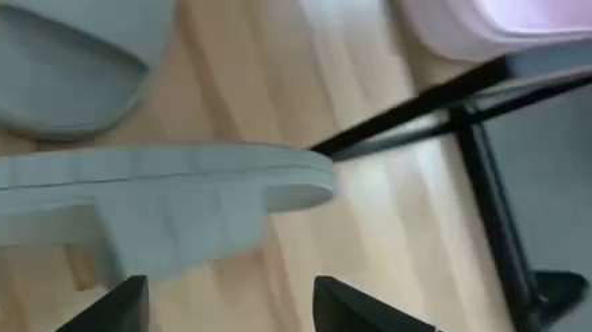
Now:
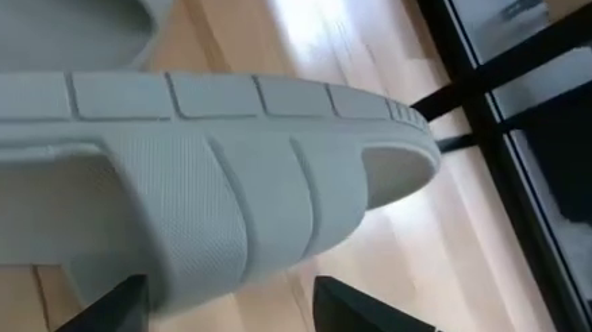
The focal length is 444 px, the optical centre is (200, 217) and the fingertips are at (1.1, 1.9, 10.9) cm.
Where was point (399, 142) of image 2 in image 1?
[294, 180]
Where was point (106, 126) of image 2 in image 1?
[95, 186]
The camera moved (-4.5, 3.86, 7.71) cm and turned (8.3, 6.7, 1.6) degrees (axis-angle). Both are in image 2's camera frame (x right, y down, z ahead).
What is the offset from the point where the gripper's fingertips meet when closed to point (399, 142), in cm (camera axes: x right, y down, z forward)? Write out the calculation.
Same point in image 1: (294, 180)
Lens distortion: small
Without the rotation = (294, 180) rotated by (-8.3, -6.7, -1.6) degrees = (240, 243)
Disparity in x = 240 − 399 = -159 px
Pixels from centre = 240 − 200 = 40 px
Depth = (focal length × move right − pixels from centre × move ahead) / disparity = (444 × (-4.5) − 40 × 7.71) / (-159) = (-1998 − 308.4) / (-159) = -2306.4 / (-159) = 14.5 cm
Right of the camera = (x − centre x) × depth / focal length = (399 − 200) × 14.5 / 444 = 6.5 cm
Down from the camera = (y − centre y) × depth / focal length = (142 − 217) × 14.5 / 444 = -2.4 cm
From the fingertips = (right, down, depth) − fingertips = (6.5, -2.4, 14.5) − (1.1, 1.9, 10.9) = (5.4, -4.3, 3.6) cm
Is that point where the fingertips would close? no
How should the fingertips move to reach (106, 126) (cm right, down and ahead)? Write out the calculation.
Same point in image 1: (95, 186)
Lens distortion: small
Without the rotation = (95, 186) rotated by (-8.3, -6.7, -1.6) degrees = (38, 254)
Disparity in y = 254 − 126 = 128 px
Pixels from centre = 254 − 217 = 37 px
Depth = (focal length × move down − pixels from centre × move ahead) / disparity = (444 × 3.86 − 37 × 7.71) / 128 = (1713.84 − 285.27) / 128 = 1428.57 / 128 = 11.2 cm
Right of the camera = (x − centre x) × depth / focal length = (106 − 200) × 11.2 / 444 = -2.4 cm
Down from the camera = (y − centre y) × depth / focal length = (126 − 217) × 11.2 / 444 = -2.3 cm
From the fingertips = (right, down, depth) − fingertips = (-2.4, -2.3, 11.2) − (1.1, 1.9, 10.9) = (-3.5, -4.2, 0.3) cm
Is that point where the fingertips would close? no
